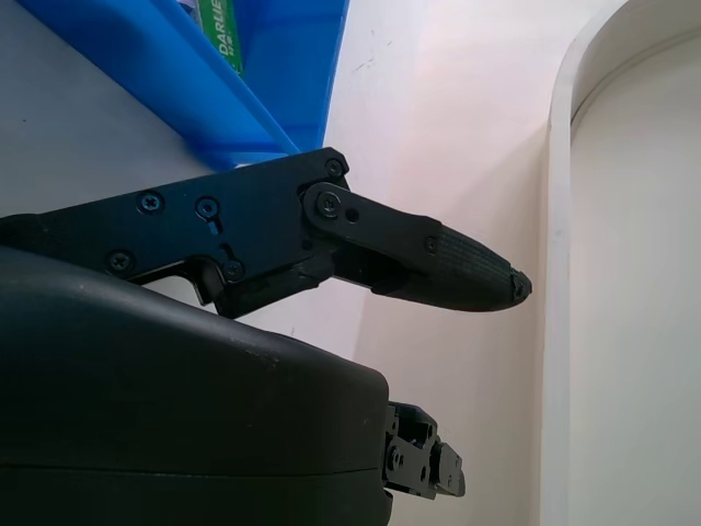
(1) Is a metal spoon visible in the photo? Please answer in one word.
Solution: No
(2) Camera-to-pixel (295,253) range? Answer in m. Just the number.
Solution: 0.09
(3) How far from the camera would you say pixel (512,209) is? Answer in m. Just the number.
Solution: 0.78
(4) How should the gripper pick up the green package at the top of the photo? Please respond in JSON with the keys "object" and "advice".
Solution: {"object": "green package", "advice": "Approach from the open side of the container, avoid striking its walls, and grip the package gently so that it is not crushed."}
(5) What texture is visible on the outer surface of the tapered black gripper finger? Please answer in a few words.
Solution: Fine parallel ridges
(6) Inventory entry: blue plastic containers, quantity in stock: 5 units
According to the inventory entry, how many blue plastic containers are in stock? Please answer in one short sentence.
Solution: There are 5 units in stock.
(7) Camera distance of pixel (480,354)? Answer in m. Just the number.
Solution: 0.68
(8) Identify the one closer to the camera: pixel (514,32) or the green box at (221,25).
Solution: green box at (221,25)
